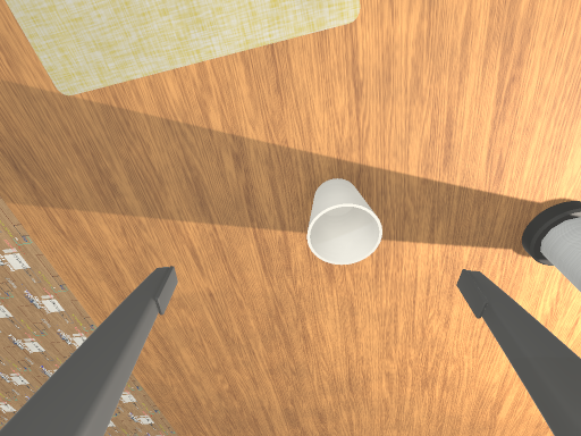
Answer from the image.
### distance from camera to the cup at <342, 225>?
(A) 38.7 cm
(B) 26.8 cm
A

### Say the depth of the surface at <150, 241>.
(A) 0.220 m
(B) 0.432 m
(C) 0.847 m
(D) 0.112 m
B

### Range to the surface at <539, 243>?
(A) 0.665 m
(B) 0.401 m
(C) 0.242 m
B

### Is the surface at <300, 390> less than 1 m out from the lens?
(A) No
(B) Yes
B

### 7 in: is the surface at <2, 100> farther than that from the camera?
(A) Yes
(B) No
A

